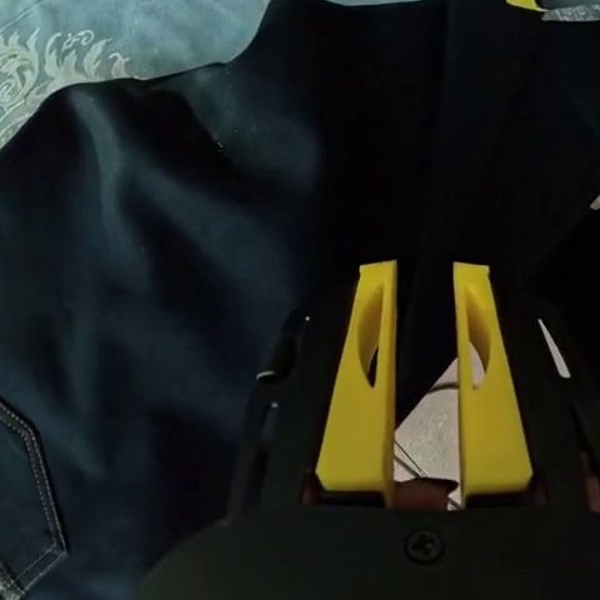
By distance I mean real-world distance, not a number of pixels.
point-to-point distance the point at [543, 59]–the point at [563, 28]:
5.6 inches
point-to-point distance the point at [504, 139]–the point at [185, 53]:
12.1 inches
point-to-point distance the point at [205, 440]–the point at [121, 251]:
4.6 inches
